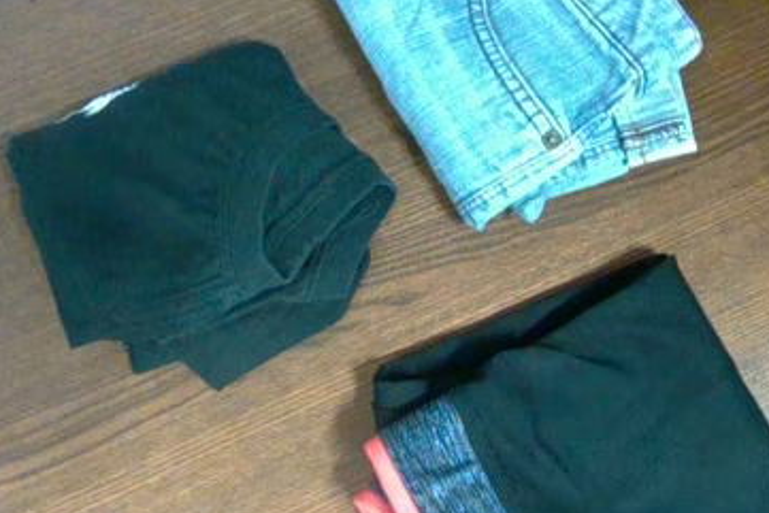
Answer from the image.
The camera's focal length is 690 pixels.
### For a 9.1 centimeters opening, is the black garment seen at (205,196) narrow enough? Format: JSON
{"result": false}

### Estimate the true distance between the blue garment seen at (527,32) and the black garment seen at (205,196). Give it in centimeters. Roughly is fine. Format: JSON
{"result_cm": 18}

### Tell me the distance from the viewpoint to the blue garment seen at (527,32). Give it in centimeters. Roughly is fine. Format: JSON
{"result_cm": 35}

